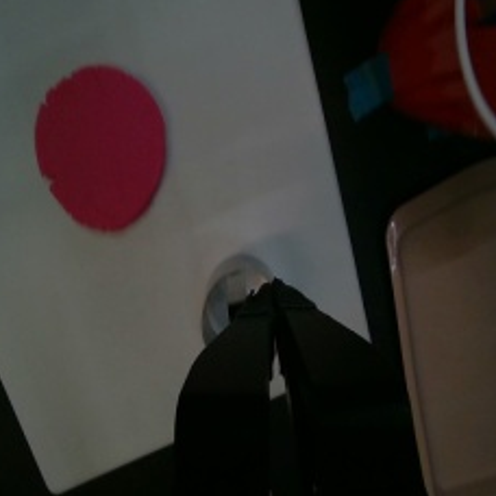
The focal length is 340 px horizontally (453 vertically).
<question>What does the red dough disc at (101, 149) measure across in centimeters? Leave out the unit.</question>
<answer>8.5</answer>
<question>What's the depth of the red dough disc at (101, 149) in this frame in centimeters? Leave out the unit.</question>
<answer>22.5</answer>
